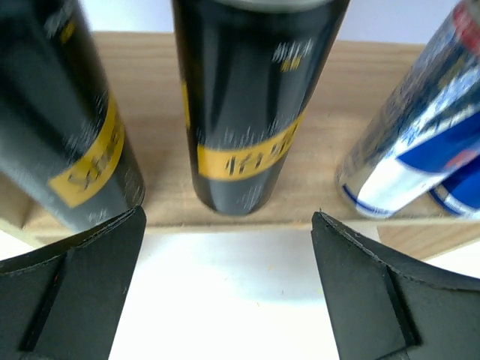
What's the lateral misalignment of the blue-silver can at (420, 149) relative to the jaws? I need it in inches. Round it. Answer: right 4
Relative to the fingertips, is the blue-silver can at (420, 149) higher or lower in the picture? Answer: higher
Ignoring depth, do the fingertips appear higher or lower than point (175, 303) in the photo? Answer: higher
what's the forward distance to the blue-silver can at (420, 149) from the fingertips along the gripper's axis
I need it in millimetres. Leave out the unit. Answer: 22
